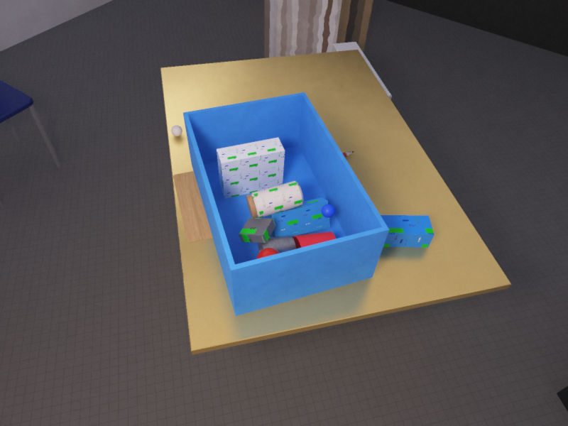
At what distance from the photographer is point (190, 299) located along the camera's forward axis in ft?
3.886

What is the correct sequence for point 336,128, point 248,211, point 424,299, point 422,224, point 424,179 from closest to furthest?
point 424,299 < point 422,224 < point 248,211 < point 424,179 < point 336,128

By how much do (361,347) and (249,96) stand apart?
1.177 m

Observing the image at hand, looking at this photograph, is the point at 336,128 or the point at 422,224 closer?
the point at 422,224

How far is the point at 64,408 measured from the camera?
1.729 metres

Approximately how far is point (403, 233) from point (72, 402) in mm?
1453

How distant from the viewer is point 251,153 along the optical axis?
1.325 meters

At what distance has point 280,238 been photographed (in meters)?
1.223

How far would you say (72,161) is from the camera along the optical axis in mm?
2623

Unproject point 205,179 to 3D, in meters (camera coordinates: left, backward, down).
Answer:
(0.209, -1.170, -0.088)

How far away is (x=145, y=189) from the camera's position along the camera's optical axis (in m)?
2.500

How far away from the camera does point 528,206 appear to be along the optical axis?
252.5 cm

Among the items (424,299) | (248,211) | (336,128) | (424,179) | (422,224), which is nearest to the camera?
(424,299)

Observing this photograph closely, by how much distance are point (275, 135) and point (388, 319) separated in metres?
1.044

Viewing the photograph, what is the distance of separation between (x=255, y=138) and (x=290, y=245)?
466 millimetres

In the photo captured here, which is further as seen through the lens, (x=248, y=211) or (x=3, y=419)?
(x=3, y=419)

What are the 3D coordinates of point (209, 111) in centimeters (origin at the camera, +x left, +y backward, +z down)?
(23.3, -136.6, -31.4)

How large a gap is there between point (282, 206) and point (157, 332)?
1.064 m

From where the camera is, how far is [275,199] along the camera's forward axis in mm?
1215

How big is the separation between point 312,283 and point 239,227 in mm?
314

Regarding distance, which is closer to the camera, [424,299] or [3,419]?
[424,299]

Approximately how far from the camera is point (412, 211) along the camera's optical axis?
55.86 inches

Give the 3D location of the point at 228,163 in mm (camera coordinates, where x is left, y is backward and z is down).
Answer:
(163, -1305, -146)
